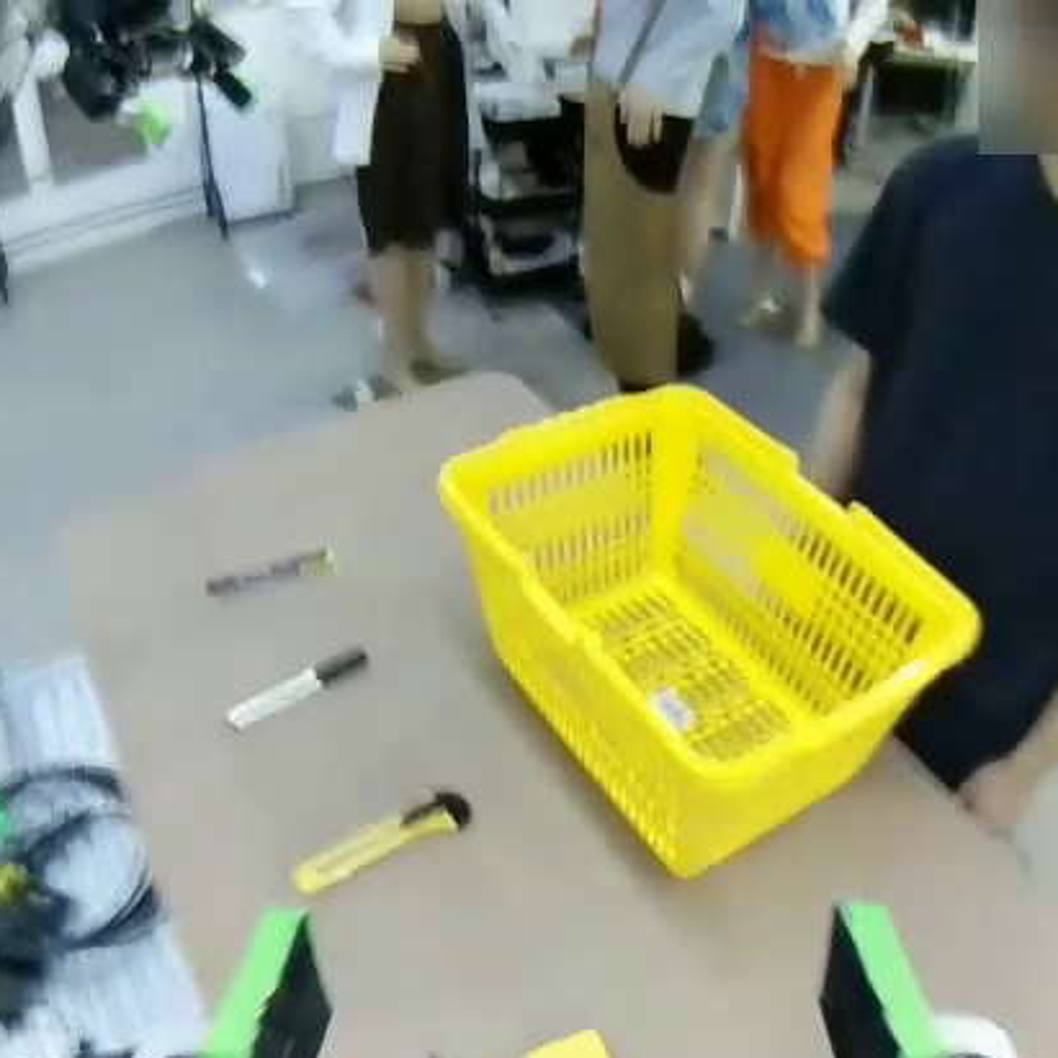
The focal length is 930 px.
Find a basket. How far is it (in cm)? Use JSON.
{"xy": [722, 631], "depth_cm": 84.1}
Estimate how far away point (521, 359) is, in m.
2.892
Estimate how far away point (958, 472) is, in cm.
79.2
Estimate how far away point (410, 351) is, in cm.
261.1
